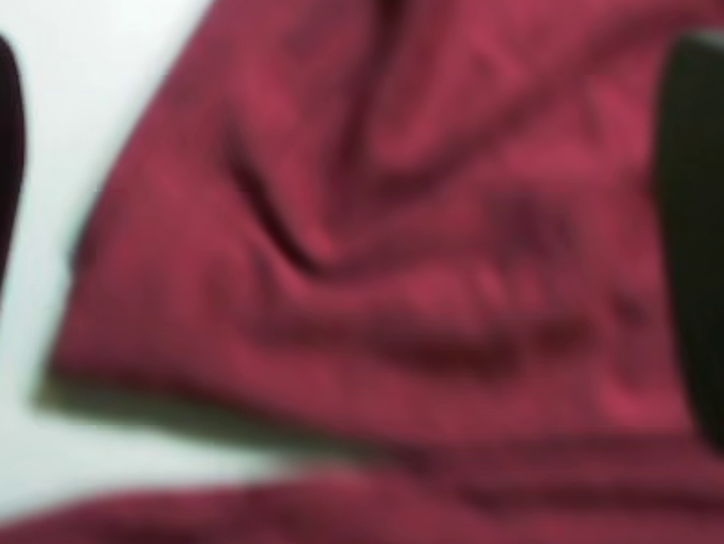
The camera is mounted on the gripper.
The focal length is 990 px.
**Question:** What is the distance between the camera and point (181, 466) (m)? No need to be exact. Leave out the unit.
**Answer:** 0.19

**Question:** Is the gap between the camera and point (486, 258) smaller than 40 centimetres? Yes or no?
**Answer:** yes

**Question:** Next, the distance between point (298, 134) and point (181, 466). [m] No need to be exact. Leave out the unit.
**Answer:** 0.07

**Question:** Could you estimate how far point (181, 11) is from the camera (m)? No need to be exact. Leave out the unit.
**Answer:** 0.20

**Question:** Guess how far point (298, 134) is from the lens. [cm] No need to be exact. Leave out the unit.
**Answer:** 20

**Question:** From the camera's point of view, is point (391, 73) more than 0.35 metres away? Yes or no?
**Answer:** no

